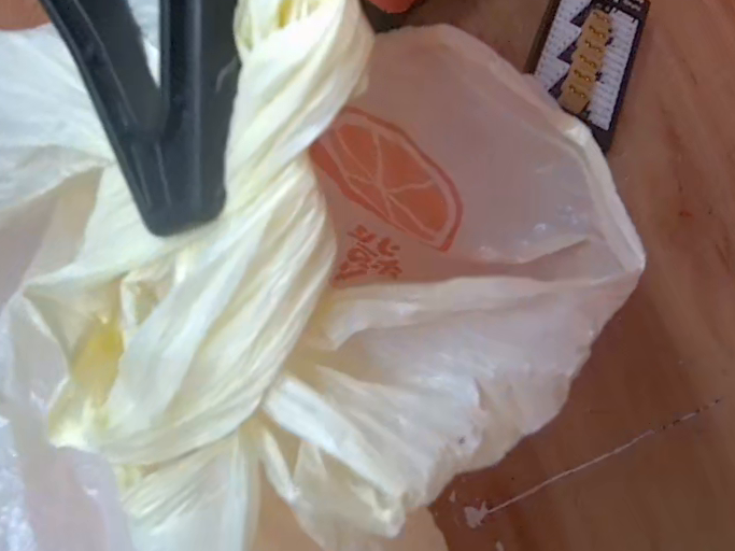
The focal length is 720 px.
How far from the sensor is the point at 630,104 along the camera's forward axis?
1.722ft

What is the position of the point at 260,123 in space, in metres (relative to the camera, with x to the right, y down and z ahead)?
(-0.018, -0.024, 0.119)

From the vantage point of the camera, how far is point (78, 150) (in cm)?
15.1

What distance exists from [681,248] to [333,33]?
1.392 ft

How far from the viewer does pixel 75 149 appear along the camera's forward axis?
0.496 feet

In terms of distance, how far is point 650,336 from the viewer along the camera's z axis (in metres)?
0.45

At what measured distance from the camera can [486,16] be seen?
1.710ft

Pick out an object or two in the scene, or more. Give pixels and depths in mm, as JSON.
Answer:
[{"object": "small dark card", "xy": [592, 51], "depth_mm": 498}]

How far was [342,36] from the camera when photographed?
116 millimetres

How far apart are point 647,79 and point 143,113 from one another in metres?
0.50

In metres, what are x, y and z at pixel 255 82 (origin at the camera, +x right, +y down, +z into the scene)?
(-0.019, -0.030, 0.118)

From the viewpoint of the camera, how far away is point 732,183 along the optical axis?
1.705 ft

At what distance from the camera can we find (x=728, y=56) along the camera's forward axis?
1.877ft

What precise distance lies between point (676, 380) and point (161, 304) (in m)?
0.39
